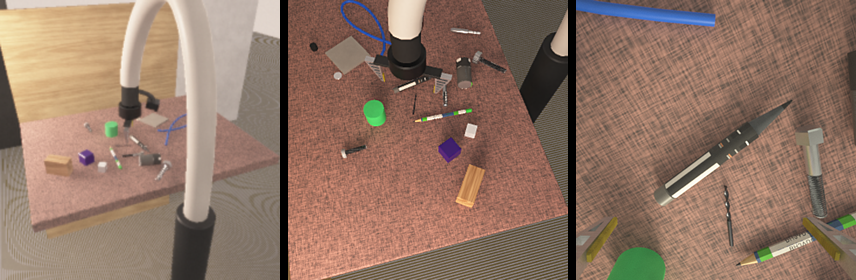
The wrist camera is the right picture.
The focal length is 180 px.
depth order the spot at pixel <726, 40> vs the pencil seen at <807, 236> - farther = pencil seen at <807, 236>
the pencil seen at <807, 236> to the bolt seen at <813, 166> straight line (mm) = 61
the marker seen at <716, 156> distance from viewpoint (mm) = 120
